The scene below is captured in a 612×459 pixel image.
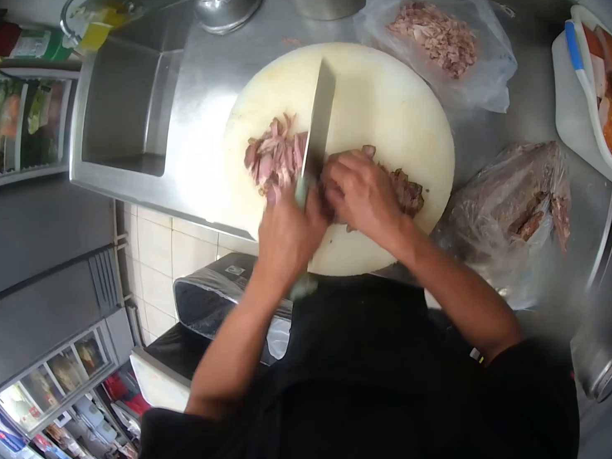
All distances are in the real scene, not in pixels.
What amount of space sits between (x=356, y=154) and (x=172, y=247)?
1.585 metres

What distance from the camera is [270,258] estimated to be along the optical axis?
29.5 centimetres

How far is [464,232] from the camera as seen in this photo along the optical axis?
0.354 m

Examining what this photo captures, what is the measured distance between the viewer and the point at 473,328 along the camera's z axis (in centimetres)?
24.0

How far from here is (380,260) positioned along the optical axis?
1.295 feet

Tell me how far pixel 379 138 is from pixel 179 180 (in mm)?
451

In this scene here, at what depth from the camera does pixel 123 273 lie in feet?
5.369

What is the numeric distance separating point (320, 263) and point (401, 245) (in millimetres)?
152

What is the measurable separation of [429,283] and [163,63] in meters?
1.158

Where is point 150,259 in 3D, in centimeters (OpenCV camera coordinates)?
(-115.4, 22.7, 164.1)

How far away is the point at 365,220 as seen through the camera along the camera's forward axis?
30.3 cm

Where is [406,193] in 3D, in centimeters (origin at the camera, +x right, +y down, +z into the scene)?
(13.8, -4.9, 32.8)

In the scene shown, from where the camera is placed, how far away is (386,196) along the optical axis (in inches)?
12.09

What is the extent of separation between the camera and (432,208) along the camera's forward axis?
0.344 m

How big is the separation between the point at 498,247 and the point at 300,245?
0.313 metres

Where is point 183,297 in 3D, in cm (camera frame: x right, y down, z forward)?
(-59.5, 33.6, 110.6)

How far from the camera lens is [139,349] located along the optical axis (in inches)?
31.76

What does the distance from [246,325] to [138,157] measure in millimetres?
1001
